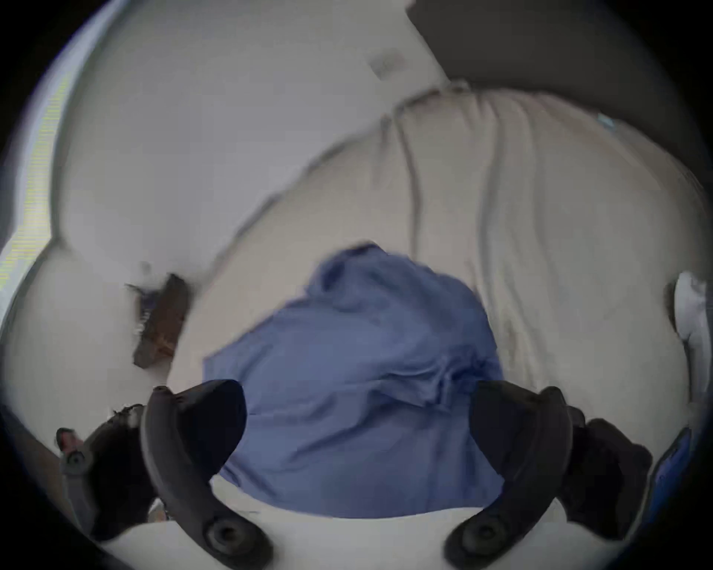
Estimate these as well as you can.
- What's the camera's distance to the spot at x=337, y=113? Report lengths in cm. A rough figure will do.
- Depth: 81 cm.
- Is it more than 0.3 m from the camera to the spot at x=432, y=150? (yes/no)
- yes
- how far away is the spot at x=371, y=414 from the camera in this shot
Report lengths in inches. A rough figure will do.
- It's roughly 8 in from the lens.
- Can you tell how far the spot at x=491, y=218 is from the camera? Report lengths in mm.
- Around 231 mm.
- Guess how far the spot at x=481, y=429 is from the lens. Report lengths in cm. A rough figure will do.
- About 7 cm.
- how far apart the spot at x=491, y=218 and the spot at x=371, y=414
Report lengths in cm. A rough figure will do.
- Best guess: 28 cm.
